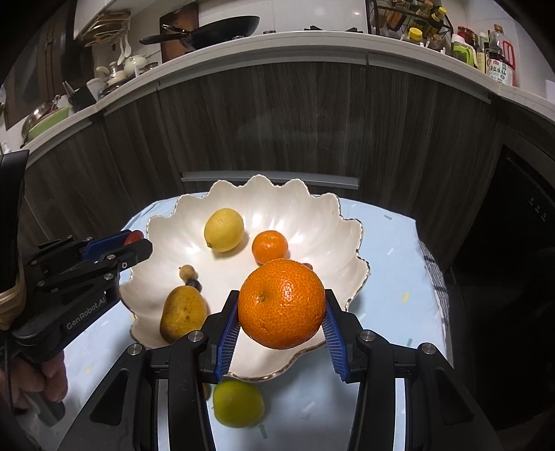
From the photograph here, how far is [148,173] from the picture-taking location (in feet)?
2.28

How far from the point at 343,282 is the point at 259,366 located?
0.371 feet

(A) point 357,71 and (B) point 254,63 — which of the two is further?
(B) point 254,63

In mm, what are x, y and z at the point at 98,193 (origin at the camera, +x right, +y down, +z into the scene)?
(-756, -191, 637)

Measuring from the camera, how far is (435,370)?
48 mm

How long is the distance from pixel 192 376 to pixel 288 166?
57.3 cm

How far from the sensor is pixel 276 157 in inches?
21.90

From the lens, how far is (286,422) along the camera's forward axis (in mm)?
142

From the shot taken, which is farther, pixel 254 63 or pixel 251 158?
pixel 251 158

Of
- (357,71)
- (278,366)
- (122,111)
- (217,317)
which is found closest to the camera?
(217,317)

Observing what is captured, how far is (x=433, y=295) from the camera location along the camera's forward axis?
8.18 inches

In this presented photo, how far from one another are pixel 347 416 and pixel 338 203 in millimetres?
240

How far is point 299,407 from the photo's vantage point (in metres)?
0.15

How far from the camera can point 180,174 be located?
2.197ft

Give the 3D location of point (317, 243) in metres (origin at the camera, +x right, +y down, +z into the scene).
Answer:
(0.047, 0.006, 0.276)

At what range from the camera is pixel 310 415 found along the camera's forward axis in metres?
0.14

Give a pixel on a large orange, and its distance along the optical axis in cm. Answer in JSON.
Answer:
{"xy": [282, 303], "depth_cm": 9.0}

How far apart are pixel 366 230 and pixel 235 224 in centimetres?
19.4
